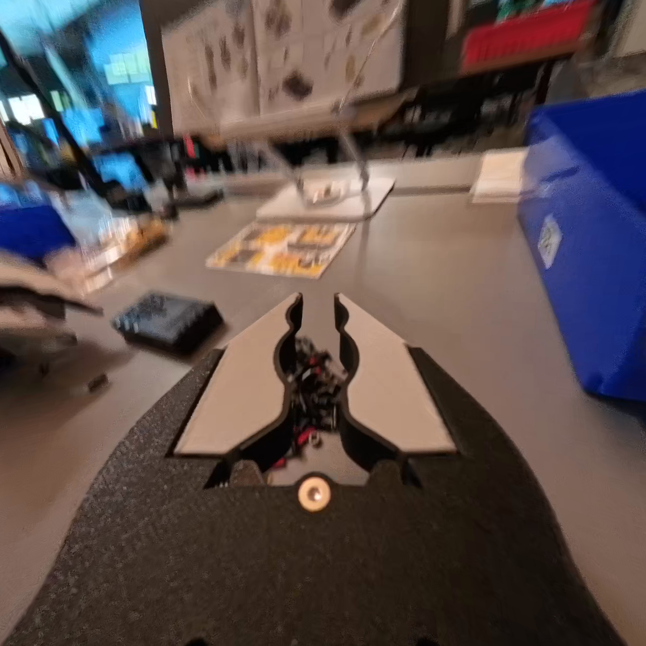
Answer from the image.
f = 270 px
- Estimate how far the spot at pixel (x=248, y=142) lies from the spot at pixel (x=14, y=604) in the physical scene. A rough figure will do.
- 48 centimetres
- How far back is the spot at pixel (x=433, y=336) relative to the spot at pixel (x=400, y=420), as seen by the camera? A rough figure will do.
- 15 centimetres
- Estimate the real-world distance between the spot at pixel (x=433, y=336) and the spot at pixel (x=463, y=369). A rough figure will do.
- 4 centimetres
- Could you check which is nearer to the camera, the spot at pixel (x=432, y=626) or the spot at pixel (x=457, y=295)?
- the spot at pixel (x=432, y=626)
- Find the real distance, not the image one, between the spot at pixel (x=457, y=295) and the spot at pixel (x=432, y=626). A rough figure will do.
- 25 centimetres
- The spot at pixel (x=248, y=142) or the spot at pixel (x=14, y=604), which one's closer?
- the spot at pixel (x=14, y=604)
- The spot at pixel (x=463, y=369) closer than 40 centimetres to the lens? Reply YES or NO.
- YES
